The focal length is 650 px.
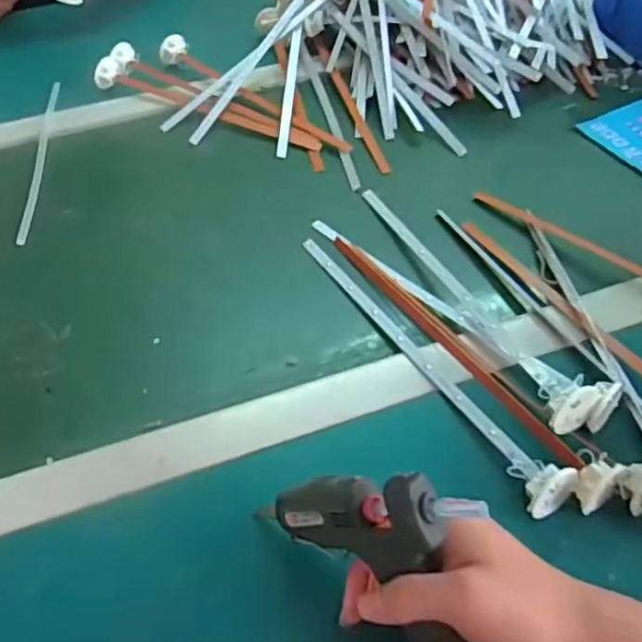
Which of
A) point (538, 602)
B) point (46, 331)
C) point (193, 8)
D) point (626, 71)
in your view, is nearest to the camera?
point (538, 602)

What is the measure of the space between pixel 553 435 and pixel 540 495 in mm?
46

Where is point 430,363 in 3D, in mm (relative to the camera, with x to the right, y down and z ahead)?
(83, 30, 518)

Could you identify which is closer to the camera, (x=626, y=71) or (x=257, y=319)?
(x=257, y=319)

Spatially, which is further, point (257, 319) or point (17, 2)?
point (17, 2)

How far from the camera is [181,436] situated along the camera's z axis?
1.570ft

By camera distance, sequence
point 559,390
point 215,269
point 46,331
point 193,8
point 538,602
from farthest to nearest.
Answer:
point 193,8, point 215,269, point 46,331, point 559,390, point 538,602

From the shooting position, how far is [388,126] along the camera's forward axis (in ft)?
2.298

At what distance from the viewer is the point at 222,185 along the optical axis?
0.664 meters

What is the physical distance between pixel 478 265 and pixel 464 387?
0.139m

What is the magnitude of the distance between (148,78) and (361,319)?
0.437 metres

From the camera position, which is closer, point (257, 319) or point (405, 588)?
point (405, 588)

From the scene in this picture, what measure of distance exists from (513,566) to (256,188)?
1.422 feet

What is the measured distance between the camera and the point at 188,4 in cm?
96.8

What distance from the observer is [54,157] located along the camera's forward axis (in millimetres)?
667

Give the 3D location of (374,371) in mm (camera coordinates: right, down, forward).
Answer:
(40, 37, 519)

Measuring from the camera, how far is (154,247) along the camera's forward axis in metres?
0.615

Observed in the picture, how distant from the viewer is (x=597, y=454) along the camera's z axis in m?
0.454

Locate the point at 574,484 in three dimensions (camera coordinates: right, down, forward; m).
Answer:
(0.159, 0.101, 0.447)

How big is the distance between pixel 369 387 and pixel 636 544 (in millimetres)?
193

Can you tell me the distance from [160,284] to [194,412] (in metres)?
0.139

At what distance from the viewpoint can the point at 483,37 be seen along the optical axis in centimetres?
71.6

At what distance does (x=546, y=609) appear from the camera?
1.123 feet
